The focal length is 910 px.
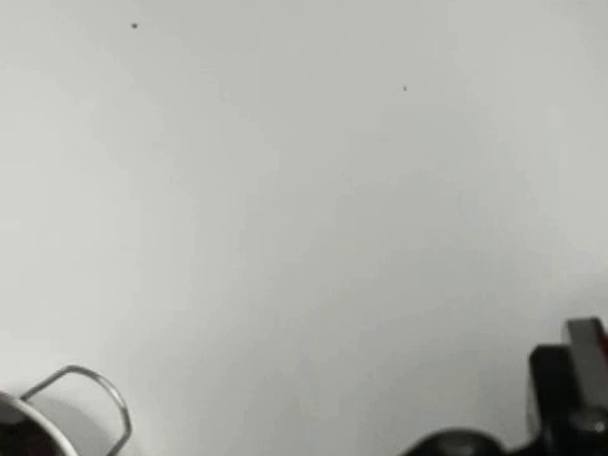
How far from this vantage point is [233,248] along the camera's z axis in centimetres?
38.0

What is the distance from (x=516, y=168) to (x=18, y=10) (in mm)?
213

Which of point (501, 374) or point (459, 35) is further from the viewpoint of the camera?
point (459, 35)

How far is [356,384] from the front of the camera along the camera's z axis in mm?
365

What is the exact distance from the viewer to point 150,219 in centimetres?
38.5

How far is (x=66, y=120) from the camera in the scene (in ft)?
1.30

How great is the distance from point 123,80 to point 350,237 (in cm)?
11.2

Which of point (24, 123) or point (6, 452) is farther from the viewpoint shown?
point (24, 123)

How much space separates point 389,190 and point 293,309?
63 millimetres

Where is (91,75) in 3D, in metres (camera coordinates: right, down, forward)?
(-0.084, -0.061, 0.399)

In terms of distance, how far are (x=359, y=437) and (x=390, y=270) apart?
2.69 inches

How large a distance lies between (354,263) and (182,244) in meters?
0.07

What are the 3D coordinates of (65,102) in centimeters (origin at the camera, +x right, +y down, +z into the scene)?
(-9.4, -5.0, 39.8)

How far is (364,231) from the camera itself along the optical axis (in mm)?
378

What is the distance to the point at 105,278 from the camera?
15.02 inches

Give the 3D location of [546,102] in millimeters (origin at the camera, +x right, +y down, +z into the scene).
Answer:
(103, -54, 383)

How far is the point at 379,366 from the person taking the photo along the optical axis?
365 millimetres

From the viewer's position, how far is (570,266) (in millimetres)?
369

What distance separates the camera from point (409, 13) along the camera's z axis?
39.5 centimetres

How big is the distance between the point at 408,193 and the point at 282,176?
0.170 feet

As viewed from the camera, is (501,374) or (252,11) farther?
(252,11)
